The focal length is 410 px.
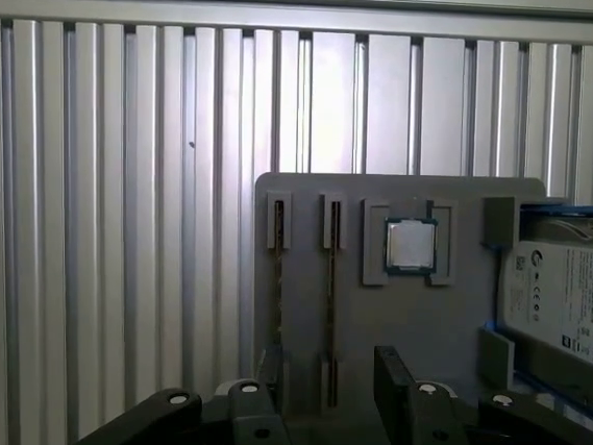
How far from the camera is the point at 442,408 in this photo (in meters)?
0.10

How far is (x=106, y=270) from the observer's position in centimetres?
28.3

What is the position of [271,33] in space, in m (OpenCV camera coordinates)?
(-0.017, -0.129, 0.283)

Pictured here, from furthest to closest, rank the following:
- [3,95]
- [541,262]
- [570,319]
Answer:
[3,95]
[541,262]
[570,319]

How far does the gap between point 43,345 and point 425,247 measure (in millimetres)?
271

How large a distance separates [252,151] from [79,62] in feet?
0.43

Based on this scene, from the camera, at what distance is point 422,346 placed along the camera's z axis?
0.29m

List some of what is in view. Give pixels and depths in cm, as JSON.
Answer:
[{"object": "ram", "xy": [330, 289], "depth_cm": 28.0}, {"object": "grey parts holder", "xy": [414, 330], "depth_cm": 28.6}, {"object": "square processor", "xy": [411, 244], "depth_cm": 27.3}, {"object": "silver hard drive", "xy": [575, 299], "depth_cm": 21.4}]

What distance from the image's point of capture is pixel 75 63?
0.28m

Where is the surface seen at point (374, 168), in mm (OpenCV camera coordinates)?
(55, -38, 289)

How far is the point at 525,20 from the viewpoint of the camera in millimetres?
292

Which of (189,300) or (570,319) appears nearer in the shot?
(570,319)

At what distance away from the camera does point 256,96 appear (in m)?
0.28

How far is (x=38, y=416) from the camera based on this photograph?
0.28 m

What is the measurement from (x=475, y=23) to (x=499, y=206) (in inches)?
5.24

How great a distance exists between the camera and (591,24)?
0.29 metres

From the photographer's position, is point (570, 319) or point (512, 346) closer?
point (570, 319)

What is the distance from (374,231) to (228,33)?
0.17 m
